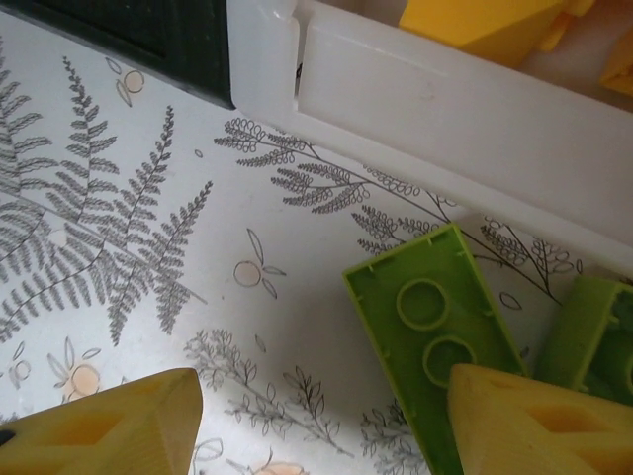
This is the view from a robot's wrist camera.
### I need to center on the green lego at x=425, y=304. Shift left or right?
right

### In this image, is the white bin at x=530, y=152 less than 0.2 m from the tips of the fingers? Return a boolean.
true

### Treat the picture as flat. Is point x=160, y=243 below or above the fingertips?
above

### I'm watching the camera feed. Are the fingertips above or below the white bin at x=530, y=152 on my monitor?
below

